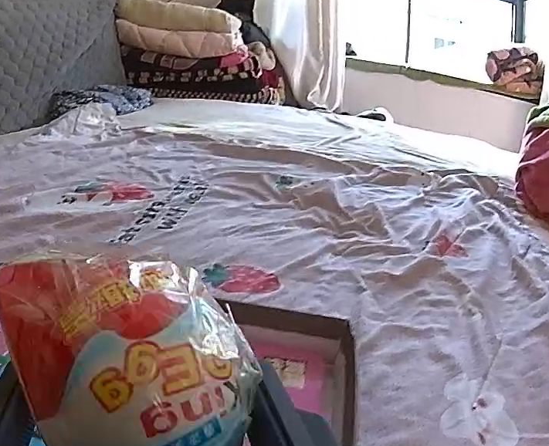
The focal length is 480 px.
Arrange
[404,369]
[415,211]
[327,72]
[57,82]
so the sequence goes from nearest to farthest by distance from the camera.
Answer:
[404,369] < [415,211] < [57,82] < [327,72]

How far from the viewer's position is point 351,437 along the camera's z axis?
22.8 cm

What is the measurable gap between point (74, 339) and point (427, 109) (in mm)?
2929

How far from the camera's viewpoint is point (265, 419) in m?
0.095

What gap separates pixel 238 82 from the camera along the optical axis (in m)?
1.892

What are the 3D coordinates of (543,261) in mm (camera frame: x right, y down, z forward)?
(357, 43, 547)

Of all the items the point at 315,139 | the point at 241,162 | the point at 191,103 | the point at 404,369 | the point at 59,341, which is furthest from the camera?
the point at 191,103

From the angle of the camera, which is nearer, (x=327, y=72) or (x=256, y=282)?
(x=256, y=282)

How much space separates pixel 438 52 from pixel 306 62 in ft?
4.311

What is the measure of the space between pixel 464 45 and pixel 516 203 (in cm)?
283.1

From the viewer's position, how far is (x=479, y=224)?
658mm

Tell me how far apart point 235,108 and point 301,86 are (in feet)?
3.367

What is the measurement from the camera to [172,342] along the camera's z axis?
9.0 cm

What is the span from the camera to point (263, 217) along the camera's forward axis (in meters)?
0.616

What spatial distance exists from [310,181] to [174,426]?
654 mm

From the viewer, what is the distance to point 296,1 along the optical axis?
2.454m

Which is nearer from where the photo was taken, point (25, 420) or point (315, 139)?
point (25, 420)

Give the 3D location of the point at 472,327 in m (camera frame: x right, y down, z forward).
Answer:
(0.188, 0.091, 0.407)

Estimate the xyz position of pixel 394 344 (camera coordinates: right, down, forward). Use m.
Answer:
(0.102, 0.096, 0.375)

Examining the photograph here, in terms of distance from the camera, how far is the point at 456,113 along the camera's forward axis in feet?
8.941

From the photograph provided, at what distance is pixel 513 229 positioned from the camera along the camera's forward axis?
63.7cm

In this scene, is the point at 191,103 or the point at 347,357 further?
the point at 191,103

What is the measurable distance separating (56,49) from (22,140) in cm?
61.7
